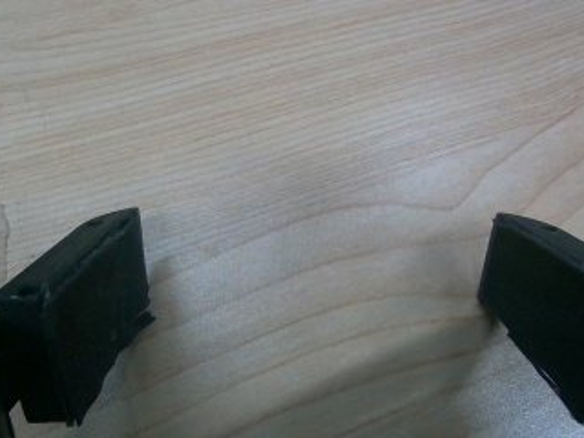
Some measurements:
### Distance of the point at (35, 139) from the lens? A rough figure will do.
From the viewpoint of this photo, the point at (35, 139) is 14 centimeters away.

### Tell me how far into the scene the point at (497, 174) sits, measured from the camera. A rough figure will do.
The point at (497, 174) appears at a camera distance of 16 centimeters.

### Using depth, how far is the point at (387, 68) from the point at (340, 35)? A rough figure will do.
A straight line from the point at (387, 68) to the point at (340, 35) would be 3 centimeters long.

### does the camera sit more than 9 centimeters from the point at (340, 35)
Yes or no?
Yes

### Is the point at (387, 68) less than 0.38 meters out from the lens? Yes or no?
Yes

